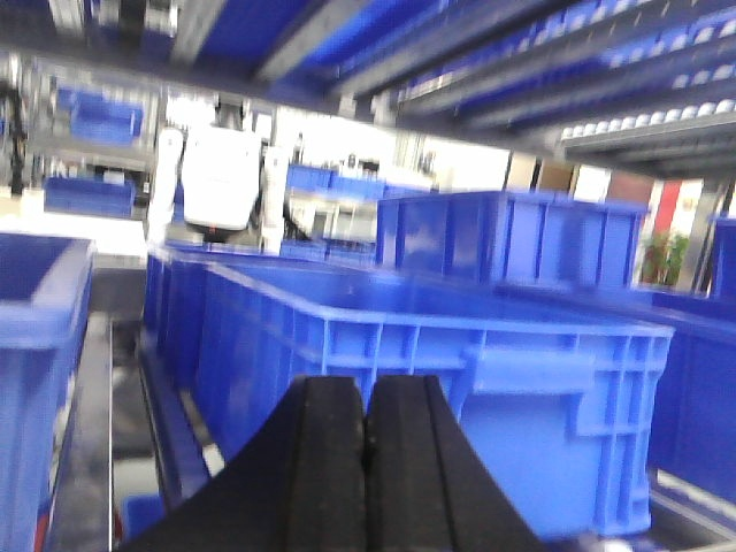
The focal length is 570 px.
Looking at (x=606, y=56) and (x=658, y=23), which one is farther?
(x=606, y=56)

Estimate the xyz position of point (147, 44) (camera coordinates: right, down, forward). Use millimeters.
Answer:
(-334, -331, 923)

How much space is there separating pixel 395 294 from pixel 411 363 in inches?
18.74

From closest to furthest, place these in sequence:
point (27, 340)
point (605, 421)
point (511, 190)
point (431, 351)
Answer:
point (27, 340) < point (431, 351) < point (605, 421) < point (511, 190)

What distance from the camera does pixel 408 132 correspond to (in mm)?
1172

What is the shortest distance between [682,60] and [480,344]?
698 mm

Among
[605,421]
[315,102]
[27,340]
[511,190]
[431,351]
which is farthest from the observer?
[315,102]

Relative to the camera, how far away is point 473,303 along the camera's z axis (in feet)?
2.366

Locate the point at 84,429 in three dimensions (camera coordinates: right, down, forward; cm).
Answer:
(-24.5, 16.3, 51.8)

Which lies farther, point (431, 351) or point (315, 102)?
point (315, 102)

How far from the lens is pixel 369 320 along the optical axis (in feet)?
1.150

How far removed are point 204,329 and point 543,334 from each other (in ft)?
1.263

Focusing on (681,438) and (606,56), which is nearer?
(681,438)

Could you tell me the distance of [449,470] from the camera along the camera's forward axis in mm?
85

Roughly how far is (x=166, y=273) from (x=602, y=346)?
57.9cm

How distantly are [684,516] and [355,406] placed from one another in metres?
0.516

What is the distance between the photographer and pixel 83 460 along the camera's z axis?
45.4cm

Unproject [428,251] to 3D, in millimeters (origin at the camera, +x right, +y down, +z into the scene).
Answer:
(129, 3, 1005)

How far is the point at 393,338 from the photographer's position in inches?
14.06

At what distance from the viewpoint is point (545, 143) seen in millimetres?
1364

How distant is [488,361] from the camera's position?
376 mm

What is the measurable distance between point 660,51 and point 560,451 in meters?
0.680

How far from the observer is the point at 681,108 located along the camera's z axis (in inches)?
40.49
